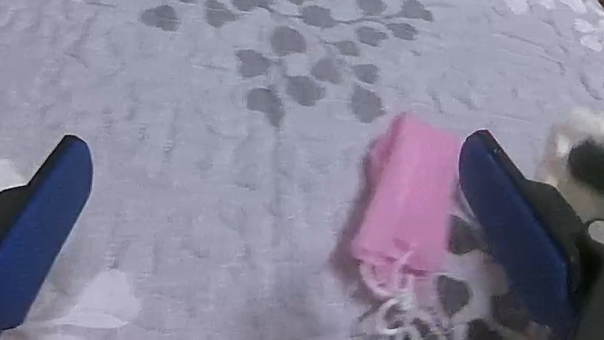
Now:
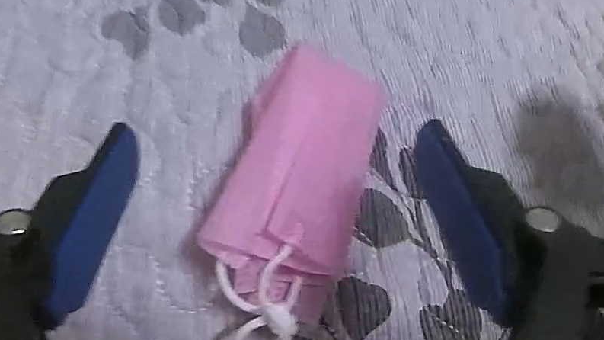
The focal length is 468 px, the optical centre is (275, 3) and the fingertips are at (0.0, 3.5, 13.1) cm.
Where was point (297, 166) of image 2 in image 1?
[409, 198]
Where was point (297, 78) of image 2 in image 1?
[405, 139]
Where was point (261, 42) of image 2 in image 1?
[367, 112]
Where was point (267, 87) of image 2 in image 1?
[381, 145]
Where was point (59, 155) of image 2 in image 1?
[226, 198]
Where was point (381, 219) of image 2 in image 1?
[461, 235]
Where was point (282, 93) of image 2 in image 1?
[396, 149]
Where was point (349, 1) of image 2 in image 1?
[426, 78]
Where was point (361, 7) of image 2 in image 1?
[434, 82]
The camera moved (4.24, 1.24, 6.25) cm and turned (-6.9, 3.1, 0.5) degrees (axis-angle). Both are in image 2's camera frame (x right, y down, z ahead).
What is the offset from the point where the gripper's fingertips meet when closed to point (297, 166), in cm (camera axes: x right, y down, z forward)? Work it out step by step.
Match in image 1: (409, 198)
Lens distortion: too large to triangulate
Depth by eye ≈ 13.2 cm
Right of the camera ≈ 0.6 cm
Down from the camera ≈ 4.8 cm
Offset = (right, down, depth) - fingertips = (0.6, 4.8, 13.2) - (0.0, 3.5, 13.1) = (0.6, 1.3, 0.1) cm
Between the fingers? maybe
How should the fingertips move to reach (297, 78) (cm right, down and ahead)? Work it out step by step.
Match in image 1: (405, 139)
Lens distortion: too large to triangulate
Depth by eye ≈ 15.3 cm
Right of the camera = (x - centre x) · depth / focal length = (297 - 275) · 15.3 / 468 = 0.7 cm
Down from the camera = (y - centre y) · depth / focal length = (78 - 3) · 15.3 / 468 = 2.5 cm
Offset = (right, down, depth) - fingertips = (0.7, 2.5, 15.3) - (0.0, 3.5, 13.1) = (0.7, -1.0, 2.2) cm
Between the fingers? no
